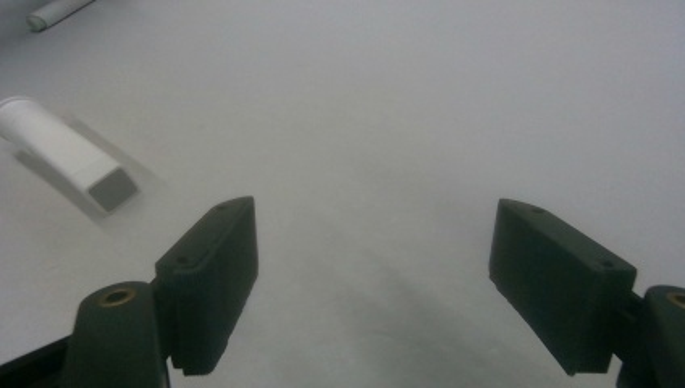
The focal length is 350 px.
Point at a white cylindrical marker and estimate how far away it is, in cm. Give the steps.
Pixel: (31, 126)
Opposite edges: (53, 167), (77, 134)
Apparent size = sqrt((77 - 53)^2 + (167 - 134)^2) = 41 px
Actual size ≈ 1.9 cm
Depth = focal length * actual size / apparent size = 350 * 1.9 / 41 = 16.2 cm
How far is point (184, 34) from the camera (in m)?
0.263
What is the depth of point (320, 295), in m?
0.140
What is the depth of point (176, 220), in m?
0.164
